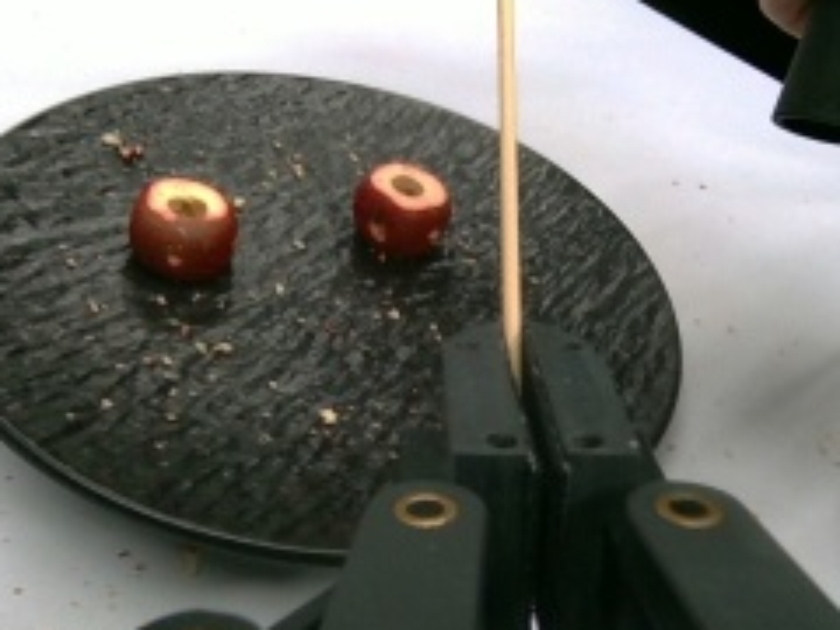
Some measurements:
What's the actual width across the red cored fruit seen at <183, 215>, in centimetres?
3 centimetres

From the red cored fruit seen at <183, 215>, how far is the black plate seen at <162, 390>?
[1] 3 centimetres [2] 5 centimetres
[2]

